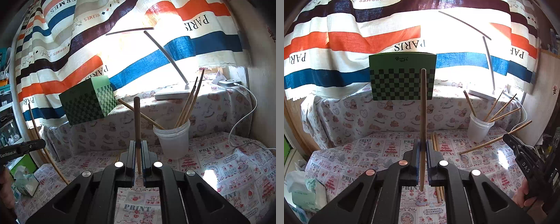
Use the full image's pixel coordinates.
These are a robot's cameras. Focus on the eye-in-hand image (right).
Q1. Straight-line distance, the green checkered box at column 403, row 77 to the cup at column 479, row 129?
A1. 11.4 inches.

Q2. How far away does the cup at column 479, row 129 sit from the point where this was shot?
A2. 12.5 inches.

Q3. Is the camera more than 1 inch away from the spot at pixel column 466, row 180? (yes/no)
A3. Yes.

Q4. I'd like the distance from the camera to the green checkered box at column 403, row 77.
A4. 10.2 inches.

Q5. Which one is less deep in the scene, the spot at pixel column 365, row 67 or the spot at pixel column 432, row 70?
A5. The spot at pixel column 432, row 70.

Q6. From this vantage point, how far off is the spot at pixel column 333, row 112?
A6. 12.1 inches.

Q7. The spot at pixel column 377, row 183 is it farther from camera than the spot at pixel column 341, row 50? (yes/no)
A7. No.

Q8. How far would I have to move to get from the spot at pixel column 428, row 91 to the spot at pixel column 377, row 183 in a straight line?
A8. 10.4 inches.

